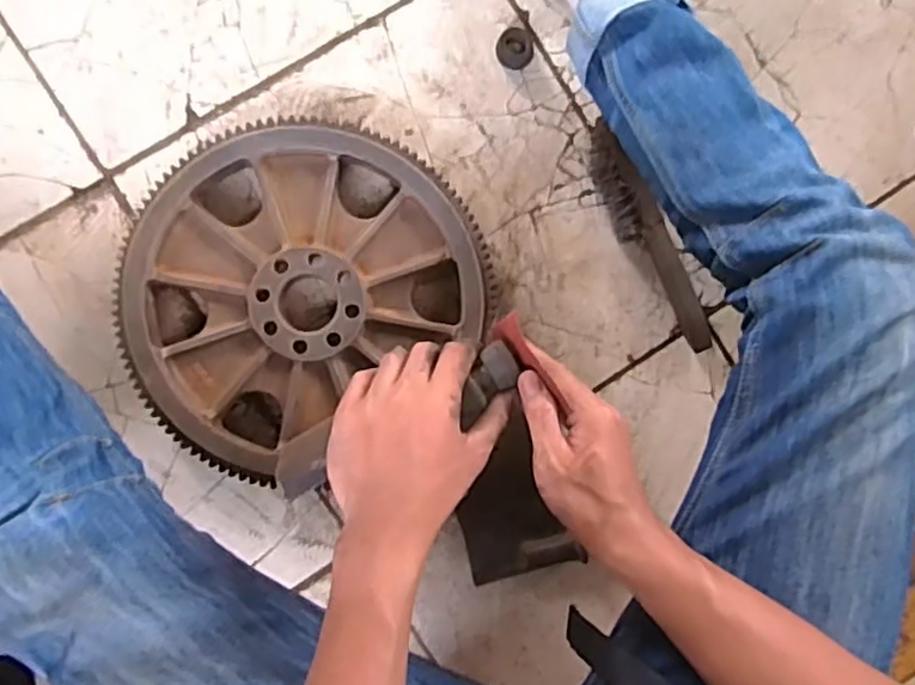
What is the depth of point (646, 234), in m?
0.697
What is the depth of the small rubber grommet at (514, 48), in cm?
70.9
